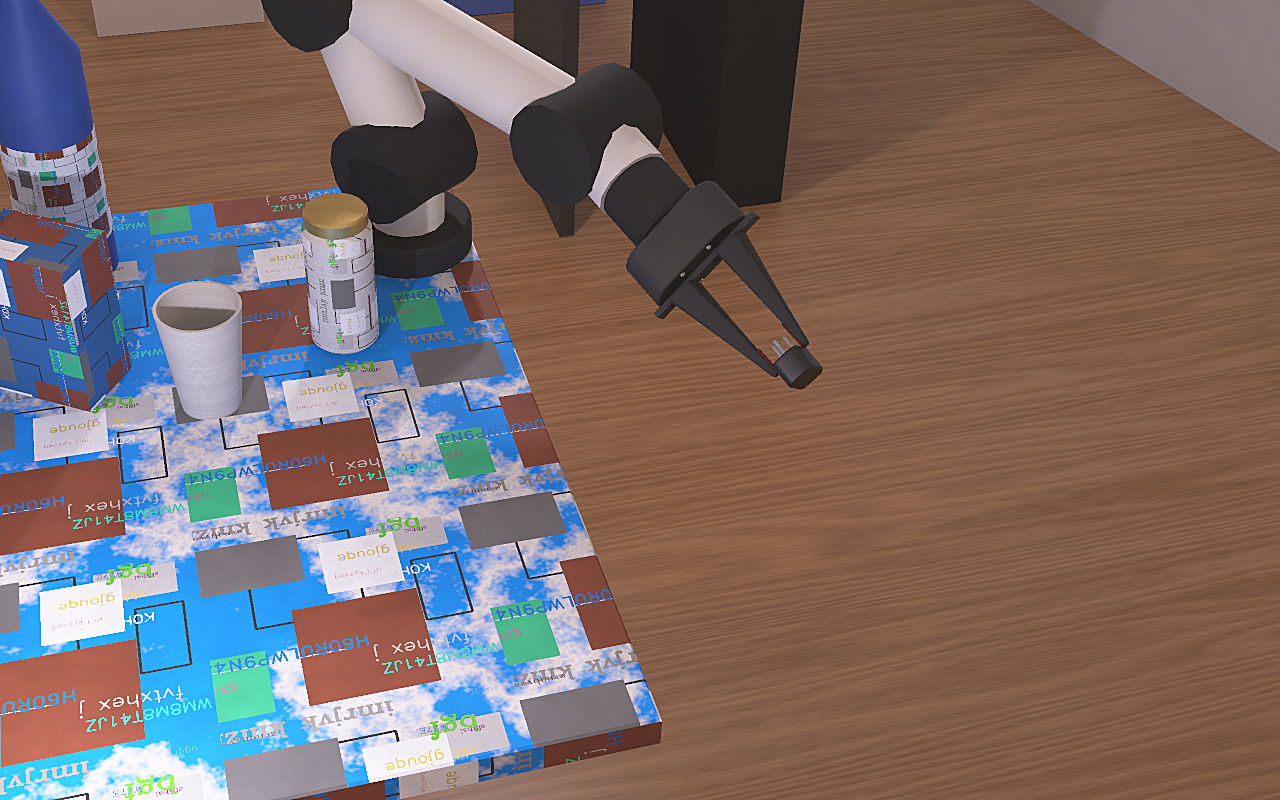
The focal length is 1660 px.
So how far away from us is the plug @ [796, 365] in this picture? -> I'd say 1.42 m.
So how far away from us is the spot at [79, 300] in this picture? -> That's 1.42 m.
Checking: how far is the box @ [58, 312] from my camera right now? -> 1.42 m.
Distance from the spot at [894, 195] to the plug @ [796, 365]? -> Looks like 2.25 m.
